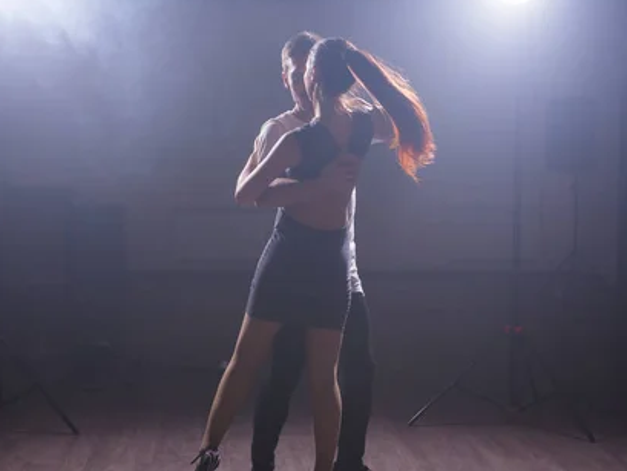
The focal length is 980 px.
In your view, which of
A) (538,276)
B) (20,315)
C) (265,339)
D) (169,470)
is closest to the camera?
(265,339)

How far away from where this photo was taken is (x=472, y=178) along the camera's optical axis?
654 centimetres

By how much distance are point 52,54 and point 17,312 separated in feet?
5.16

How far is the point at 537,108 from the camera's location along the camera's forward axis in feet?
21.7

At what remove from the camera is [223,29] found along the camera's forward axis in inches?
238

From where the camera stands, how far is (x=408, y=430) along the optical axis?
4000 mm

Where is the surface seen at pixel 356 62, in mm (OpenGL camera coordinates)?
(120, 482, -2713)

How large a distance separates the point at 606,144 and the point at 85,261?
11.6ft

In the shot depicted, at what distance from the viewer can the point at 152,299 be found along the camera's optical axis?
5894 millimetres

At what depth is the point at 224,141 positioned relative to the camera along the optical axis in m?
6.14

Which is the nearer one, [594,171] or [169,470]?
[169,470]

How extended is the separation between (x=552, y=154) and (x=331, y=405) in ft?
12.2

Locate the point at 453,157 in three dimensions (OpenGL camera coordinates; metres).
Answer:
(0.93, 0.52, -6.50)

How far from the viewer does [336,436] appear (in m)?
2.92

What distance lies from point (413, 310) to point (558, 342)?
0.95 m

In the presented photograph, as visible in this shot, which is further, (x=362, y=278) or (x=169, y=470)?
(x=362, y=278)

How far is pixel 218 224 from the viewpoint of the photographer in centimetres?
621

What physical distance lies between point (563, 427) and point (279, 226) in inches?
73.2

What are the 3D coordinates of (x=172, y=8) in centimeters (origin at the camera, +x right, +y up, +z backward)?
(-85, 138, -598)

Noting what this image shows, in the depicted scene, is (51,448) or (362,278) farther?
(362,278)

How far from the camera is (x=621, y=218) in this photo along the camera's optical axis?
6019 millimetres

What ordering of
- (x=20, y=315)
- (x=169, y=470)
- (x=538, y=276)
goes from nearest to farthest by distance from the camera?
1. (x=169, y=470)
2. (x=20, y=315)
3. (x=538, y=276)

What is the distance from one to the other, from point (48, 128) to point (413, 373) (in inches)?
107
